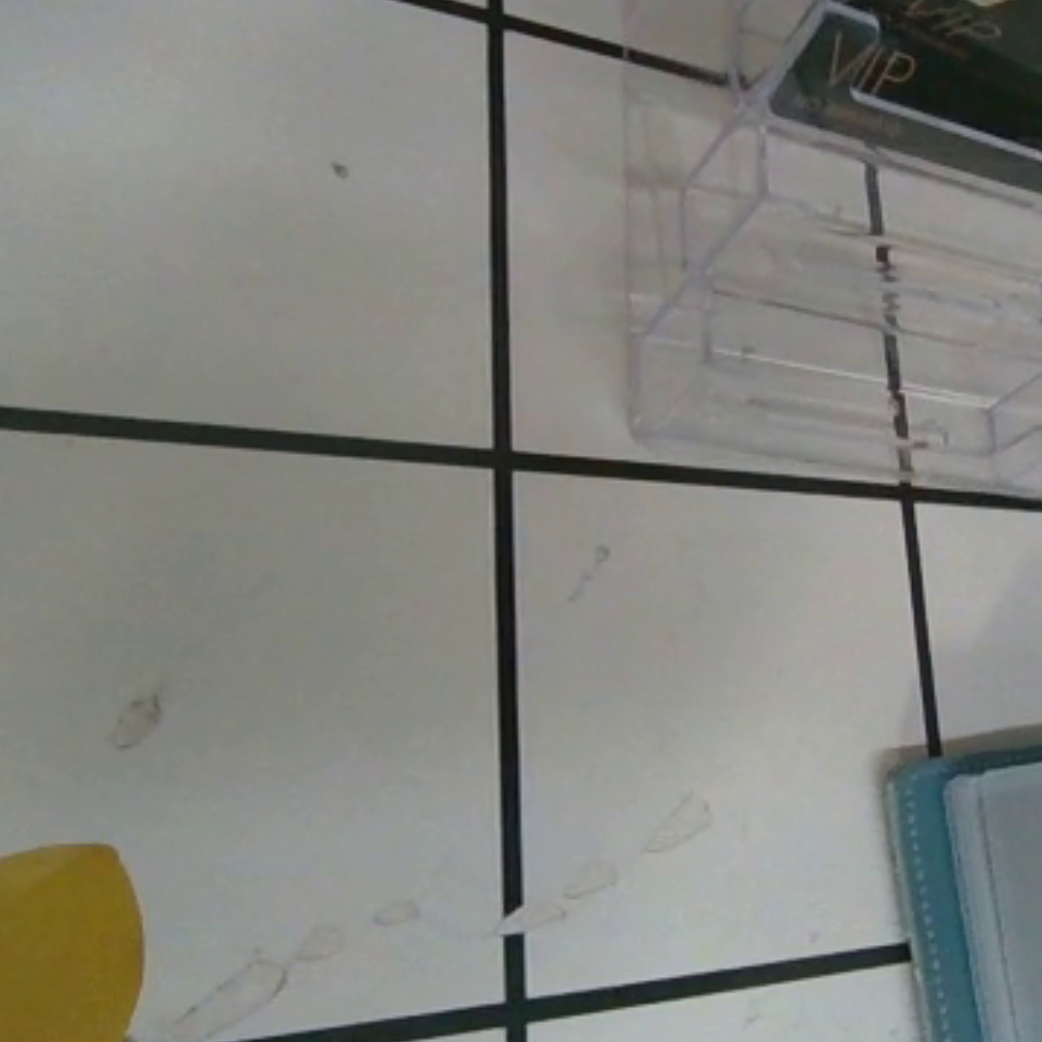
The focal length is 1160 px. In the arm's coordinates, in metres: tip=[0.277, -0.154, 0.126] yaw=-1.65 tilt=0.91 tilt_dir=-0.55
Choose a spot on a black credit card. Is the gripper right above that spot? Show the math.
Black credit card: at (1011, 59)
Where the gripper would land: (343, 884)
Offset right in the image: about 0.083 m
Offset up in the image: about 0.138 m
Image right, in the arm's axes = (cos(yaw), sin(yaw)) = (cos(-1.65), sin(-1.65)) = (-0.079, -0.997)
Image up, in the arm's axes = (-sin(yaw), cos(yaw)) = (0.997, -0.079)
Move = offset right * image right + offset up * image up = 0.083 * (-0.079, -0.997) + 0.138 * (0.997, -0.079) = (0.131, -0.094) m
Goal = tip + move = (0.277, -0.154) + (0.131, -0.094) = (0.408, -0.248) m
Distance to move = sqrt(0.131^2 + (-0.094)^2) = 0.161 m
Lined up (within 0.02 m)? 0.161 >= 0.02, so no
